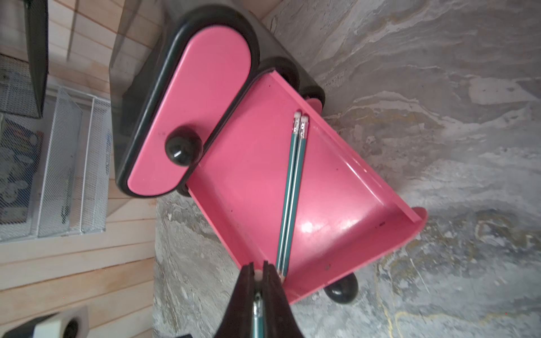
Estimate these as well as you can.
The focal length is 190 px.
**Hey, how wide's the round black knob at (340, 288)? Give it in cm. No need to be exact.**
3 cm.

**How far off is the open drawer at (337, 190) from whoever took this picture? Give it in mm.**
177 mm.

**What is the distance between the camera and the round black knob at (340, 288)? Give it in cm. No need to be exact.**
16 cm.

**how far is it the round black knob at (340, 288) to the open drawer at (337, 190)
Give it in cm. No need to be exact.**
8 cm.

